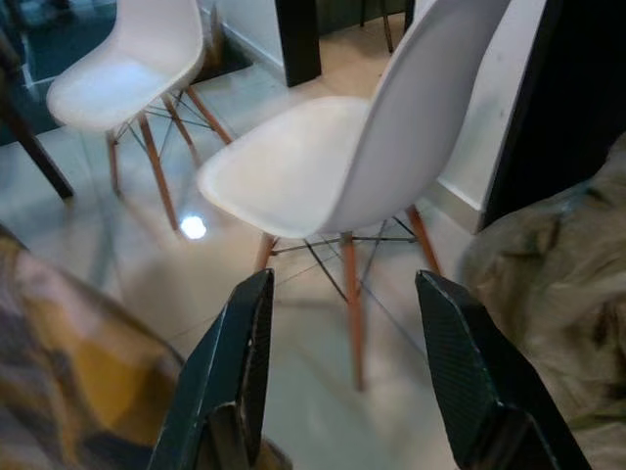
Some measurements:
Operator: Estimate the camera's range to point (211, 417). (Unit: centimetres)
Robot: 6.4 centimetres, roughly.
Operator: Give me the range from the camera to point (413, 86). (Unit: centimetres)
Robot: The depth is 45.3 centimetres.
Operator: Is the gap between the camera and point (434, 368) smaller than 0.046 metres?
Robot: No.
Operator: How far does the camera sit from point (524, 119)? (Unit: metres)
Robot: About 0.820 metres from the camera.
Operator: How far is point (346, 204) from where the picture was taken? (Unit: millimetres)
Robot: Roughly 532 millimetres.
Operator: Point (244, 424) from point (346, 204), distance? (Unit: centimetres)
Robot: Straight line: 47.2 centimetres.
